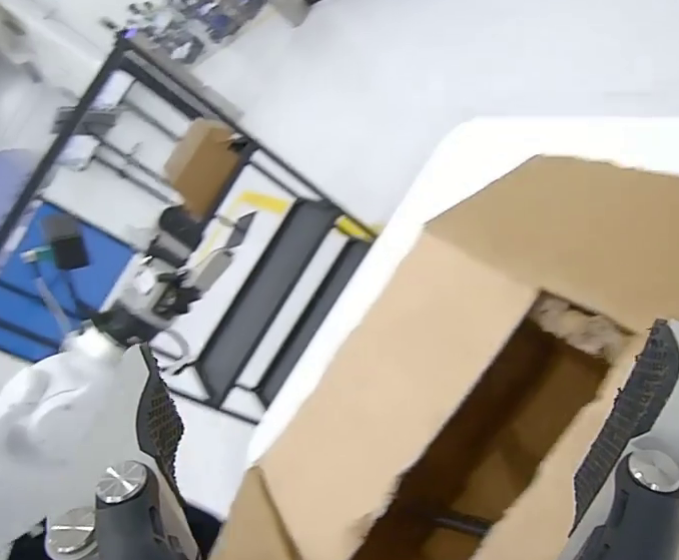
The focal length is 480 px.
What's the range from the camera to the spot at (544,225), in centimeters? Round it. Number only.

29

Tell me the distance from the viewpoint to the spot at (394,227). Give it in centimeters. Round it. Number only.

72

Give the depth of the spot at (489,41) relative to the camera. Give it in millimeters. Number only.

2085

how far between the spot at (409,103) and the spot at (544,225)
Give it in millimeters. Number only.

2262

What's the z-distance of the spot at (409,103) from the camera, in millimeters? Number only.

2387

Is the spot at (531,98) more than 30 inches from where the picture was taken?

Yes.

